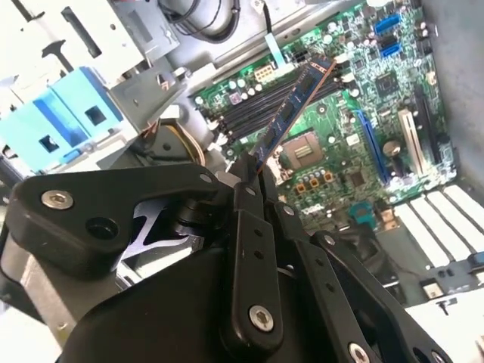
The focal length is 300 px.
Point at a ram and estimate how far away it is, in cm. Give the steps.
Pixel: (299, 106)
Edges: (256, 157), (326, 58)
Size in pixels = √((326 - 256)² + (157 - 58)²) = 121 px
Physical size ≈ 5.8 cm
Depth = focal length · physical size / size in pixels = 300 · 5.8 / 121 = 14.4 cm
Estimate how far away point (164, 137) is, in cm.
37.1
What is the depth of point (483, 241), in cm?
29.8
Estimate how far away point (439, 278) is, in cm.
28.3
